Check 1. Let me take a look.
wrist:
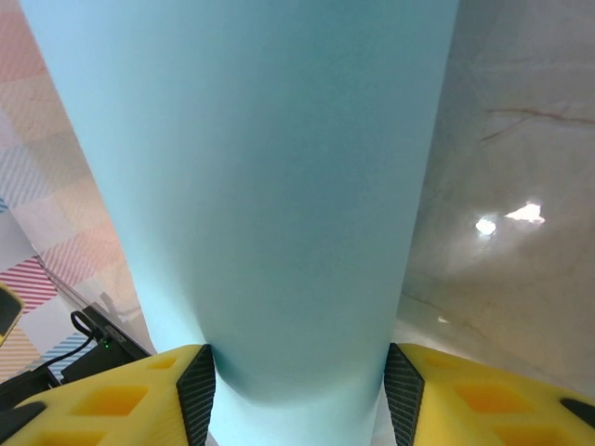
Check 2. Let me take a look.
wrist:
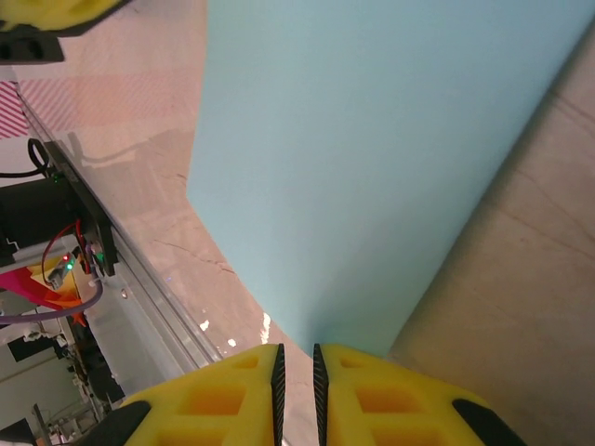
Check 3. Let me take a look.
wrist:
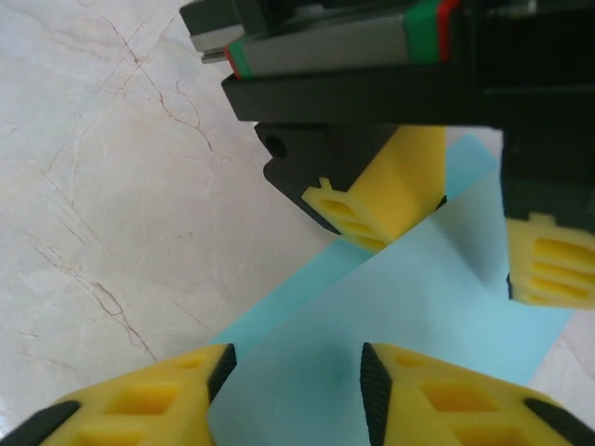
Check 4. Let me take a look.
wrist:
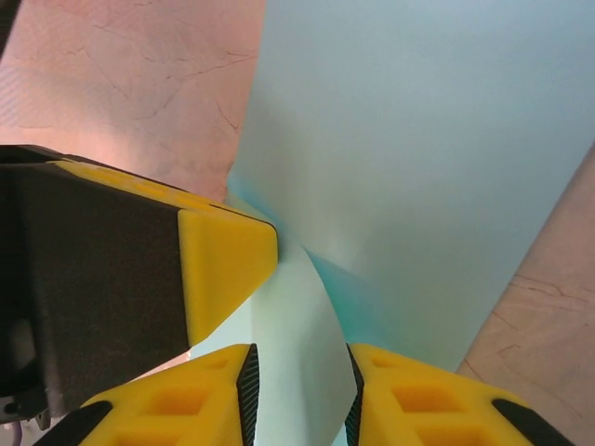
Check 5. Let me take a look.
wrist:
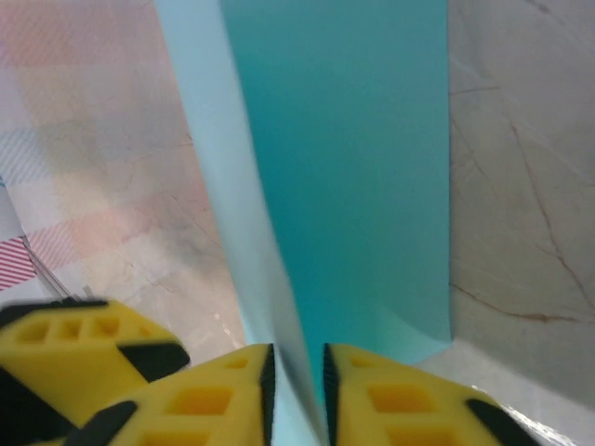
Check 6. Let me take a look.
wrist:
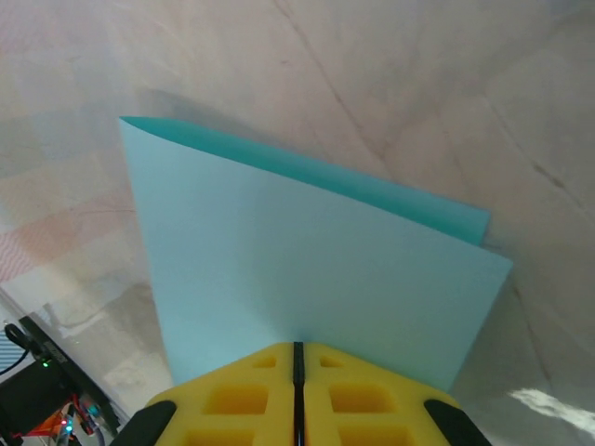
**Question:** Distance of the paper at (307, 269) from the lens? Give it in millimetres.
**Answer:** 82

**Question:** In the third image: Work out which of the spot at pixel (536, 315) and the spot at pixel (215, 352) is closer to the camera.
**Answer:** spot at pixel (215, 352)

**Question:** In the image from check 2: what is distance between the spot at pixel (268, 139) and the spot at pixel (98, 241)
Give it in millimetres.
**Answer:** 303

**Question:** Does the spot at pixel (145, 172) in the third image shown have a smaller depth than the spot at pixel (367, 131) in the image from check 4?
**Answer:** No

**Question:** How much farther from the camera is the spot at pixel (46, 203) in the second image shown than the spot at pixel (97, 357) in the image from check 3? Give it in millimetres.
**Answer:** 233

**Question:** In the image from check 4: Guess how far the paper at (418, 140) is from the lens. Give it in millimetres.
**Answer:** 90

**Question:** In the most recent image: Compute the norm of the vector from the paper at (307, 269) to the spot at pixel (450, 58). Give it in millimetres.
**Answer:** 50

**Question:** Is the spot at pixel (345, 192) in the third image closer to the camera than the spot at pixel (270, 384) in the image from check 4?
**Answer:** Yes

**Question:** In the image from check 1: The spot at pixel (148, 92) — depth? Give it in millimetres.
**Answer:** 64

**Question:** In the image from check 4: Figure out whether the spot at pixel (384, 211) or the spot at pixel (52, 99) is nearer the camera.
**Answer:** spot at pixel (384, 211)

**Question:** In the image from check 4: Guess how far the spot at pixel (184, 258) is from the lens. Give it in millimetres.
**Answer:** 87

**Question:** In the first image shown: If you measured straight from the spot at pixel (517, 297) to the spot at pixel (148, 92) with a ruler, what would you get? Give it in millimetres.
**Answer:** 83

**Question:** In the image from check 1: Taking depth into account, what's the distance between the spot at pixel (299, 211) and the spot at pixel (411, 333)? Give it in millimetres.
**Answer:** 58

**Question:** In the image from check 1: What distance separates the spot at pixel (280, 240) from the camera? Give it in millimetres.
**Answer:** 70

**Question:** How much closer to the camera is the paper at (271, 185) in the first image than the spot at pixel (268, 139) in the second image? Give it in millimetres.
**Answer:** 23

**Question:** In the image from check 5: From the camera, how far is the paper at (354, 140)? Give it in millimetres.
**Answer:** 80

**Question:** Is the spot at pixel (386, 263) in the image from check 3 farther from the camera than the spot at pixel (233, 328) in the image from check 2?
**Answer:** No

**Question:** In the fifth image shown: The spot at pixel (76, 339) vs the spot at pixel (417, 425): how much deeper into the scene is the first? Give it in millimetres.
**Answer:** 81

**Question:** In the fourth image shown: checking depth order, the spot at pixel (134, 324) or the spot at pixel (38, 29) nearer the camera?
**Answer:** spot at pixel (134, 324)

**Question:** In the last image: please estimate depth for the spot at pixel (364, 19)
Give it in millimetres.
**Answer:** 56

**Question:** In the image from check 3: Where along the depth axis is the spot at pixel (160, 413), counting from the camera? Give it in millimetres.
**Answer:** 71

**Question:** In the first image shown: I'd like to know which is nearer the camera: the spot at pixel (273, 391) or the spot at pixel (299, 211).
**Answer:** spot at pixel (299, 211)

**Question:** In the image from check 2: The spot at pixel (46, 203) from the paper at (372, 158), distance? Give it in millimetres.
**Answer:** 375

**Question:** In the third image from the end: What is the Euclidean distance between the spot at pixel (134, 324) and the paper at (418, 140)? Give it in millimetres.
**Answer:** 82

